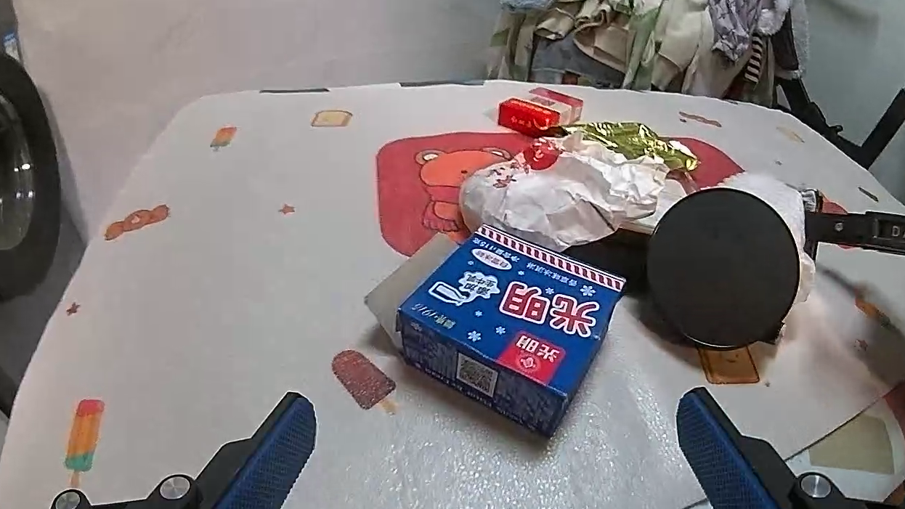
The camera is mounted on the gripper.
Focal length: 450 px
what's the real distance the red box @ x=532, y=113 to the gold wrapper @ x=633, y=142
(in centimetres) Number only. 10.3
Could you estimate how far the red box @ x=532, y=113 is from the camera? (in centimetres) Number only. 41.8
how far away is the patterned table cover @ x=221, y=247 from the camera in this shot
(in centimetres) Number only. 26.4
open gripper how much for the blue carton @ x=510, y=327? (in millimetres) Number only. 85
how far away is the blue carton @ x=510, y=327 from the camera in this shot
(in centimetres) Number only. 19.2
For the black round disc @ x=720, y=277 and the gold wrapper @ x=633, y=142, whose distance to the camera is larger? gold wrapper
